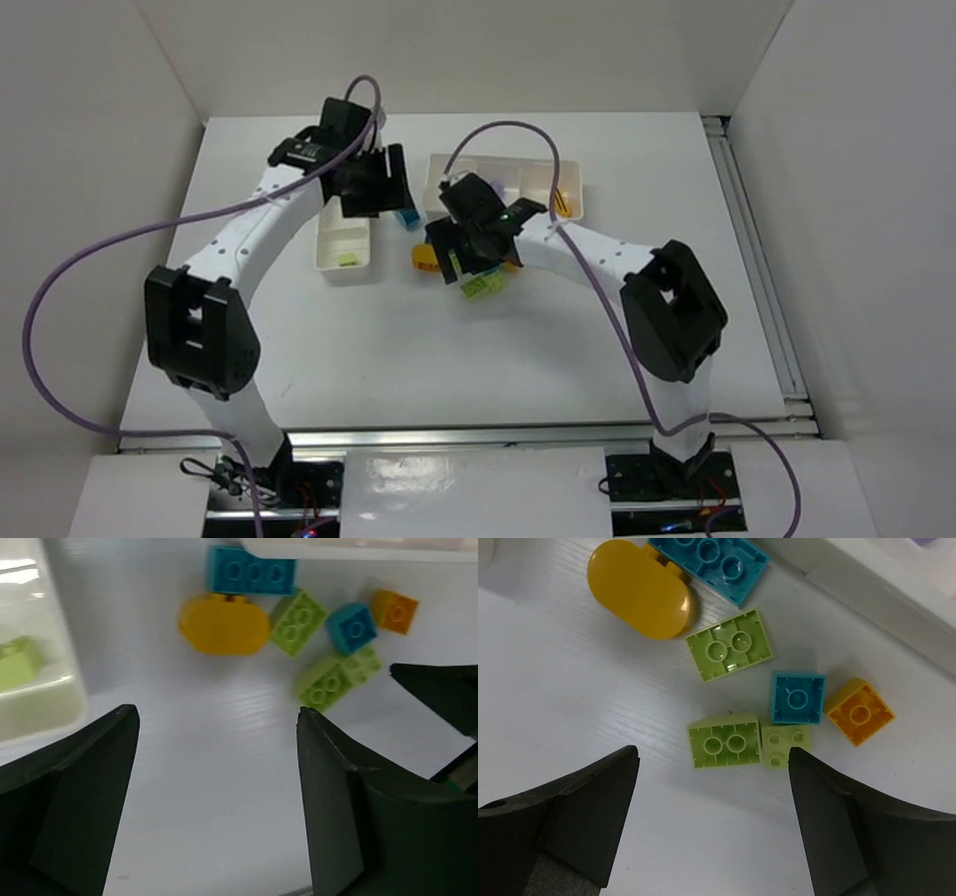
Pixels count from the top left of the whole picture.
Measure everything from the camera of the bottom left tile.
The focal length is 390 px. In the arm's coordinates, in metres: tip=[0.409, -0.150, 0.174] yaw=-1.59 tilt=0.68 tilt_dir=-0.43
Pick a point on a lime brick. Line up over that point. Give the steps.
Lime brick: pixel (8, 666)
Where the gripper would land: (155, 638)
Gap right in the image ~ -0.095 m
Gap up in the image ~ -0.006 m
Image right, in the arm's axes = (cos(yaw), sin(yaw)) = (cos(-1.59), sin(-1.59)) = (-0.019, -1.000)
Image up, in the arm's axes = (-sin(yaw), cos(yaw)) = (1.000, -0.019)
Move = gap right * image right + gap up * image up = -0.095 * (-0.019, -1.000) + (-0.006) * (1.000, -0.019) = (-0.004, 0.095) m
Target = tip + move = (0.409, -0.150) + (-0.004, 0.095) = (0.405, -0.055) m
Length of the move = sqrt((-0.004)**2 + 0.095**2) = 0.095 m
Already lined up (within 0.02 m)? 0.095 >= 0.02, so no
